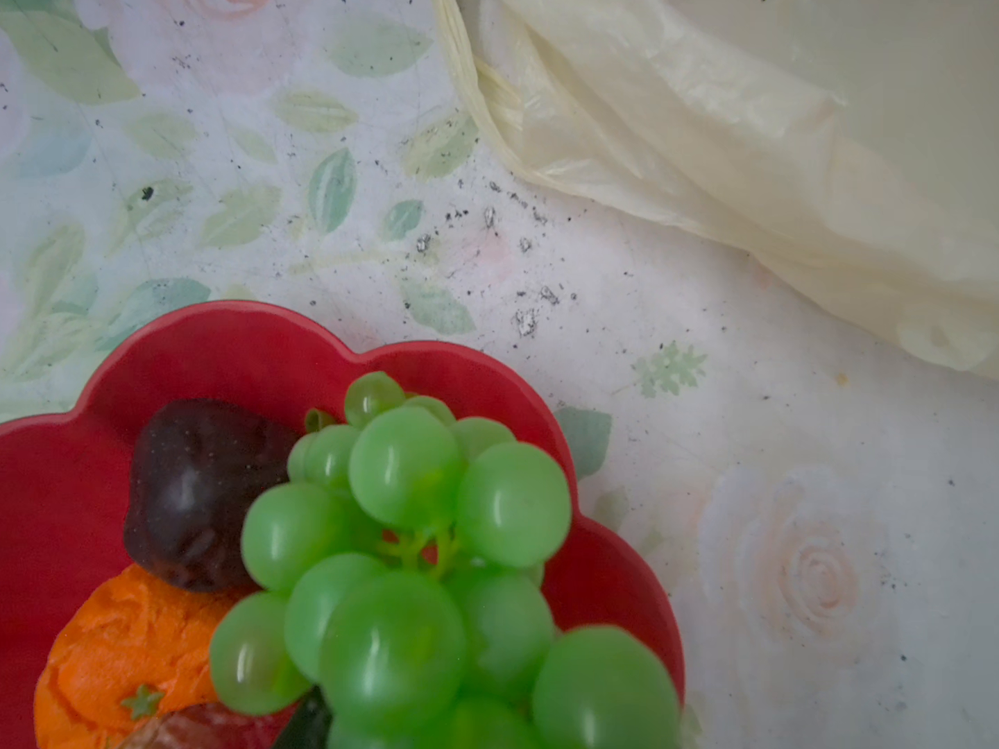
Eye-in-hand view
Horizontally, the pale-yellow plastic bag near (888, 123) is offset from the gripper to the right.
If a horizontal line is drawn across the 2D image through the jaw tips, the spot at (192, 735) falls below it.
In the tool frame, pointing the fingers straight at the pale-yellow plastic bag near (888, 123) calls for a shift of 8.3 inches to the right and 3.9 inches up.
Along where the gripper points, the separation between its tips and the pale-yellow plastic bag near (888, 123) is 7.9 inches.
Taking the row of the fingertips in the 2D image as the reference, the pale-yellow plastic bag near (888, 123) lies above it.
